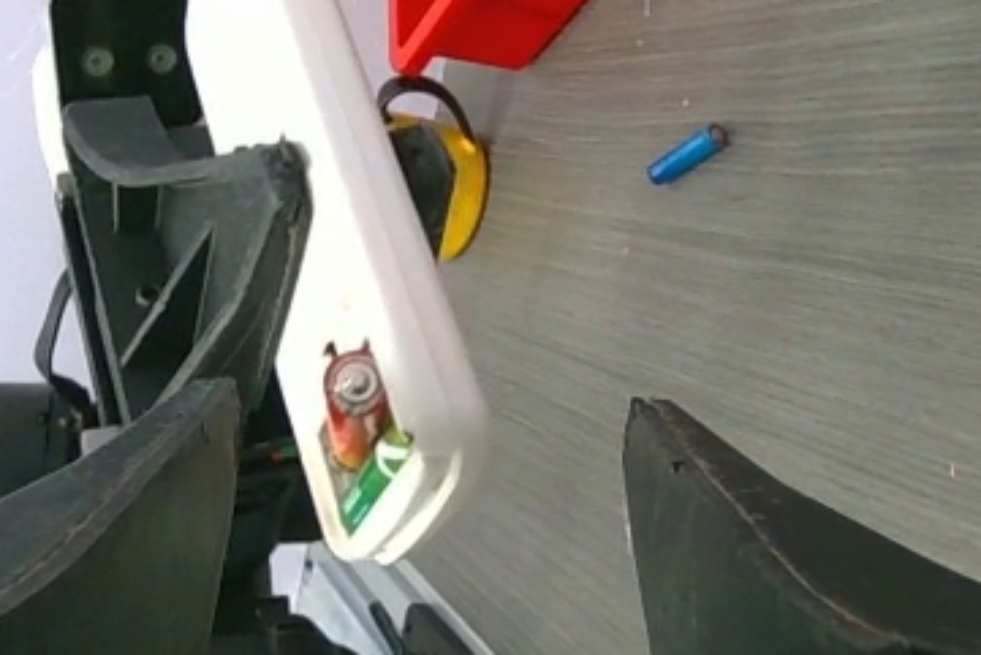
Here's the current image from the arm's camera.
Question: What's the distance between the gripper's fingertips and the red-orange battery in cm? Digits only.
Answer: 2.2

